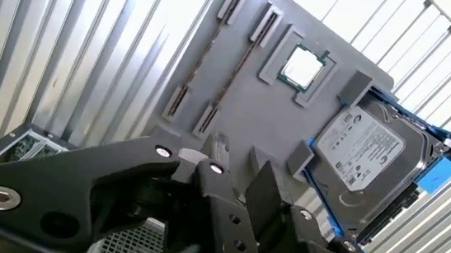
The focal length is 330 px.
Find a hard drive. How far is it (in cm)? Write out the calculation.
Position in the image: (373, 151)
Edges: (329, 211), (409, 117)
Span in the image = √((409 − 329)² + (211 − 117)²) = 123 px
Physical span ≈ 10.2 cm
Depth = focal length × physical span / span in the image = 330 × 10.2 / 123 = 27.4 cm
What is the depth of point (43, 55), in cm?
32.5
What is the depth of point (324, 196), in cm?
31.2
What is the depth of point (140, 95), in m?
0.349
